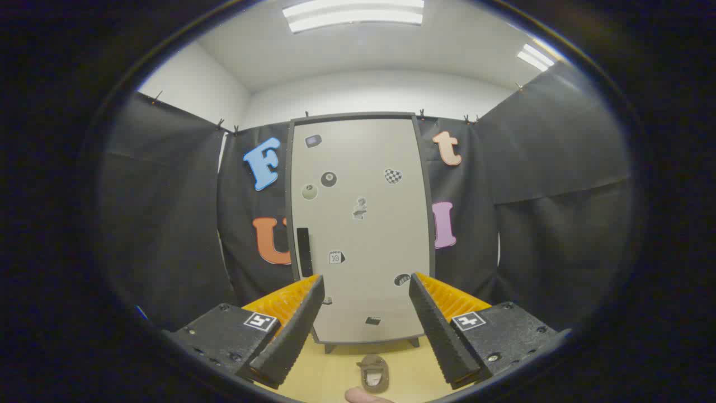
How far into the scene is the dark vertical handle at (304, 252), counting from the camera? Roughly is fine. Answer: I'd estimate 46 centimeters.
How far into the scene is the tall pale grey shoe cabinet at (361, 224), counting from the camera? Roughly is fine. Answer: I'd estimate 48 centimeters.
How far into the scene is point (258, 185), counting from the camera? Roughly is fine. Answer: I'd estimate 104 centimeters.
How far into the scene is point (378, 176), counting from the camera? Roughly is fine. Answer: I'd estimate 50 centimeters.
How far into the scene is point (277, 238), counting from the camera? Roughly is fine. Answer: I'd estimate 99 centimeters.
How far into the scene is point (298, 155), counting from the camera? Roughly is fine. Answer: I'd estimate 50 centimeters.
